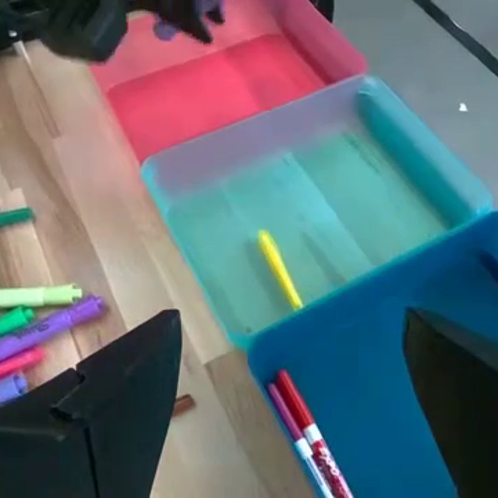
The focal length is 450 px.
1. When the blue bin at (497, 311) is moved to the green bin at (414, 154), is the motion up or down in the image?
up
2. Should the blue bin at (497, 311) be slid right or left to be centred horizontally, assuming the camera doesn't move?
left
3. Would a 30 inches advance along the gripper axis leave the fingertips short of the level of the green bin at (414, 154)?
Nope
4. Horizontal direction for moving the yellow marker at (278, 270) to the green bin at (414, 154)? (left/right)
right
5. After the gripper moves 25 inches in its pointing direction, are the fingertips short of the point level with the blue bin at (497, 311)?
Nope
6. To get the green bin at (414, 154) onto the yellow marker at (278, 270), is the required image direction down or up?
down
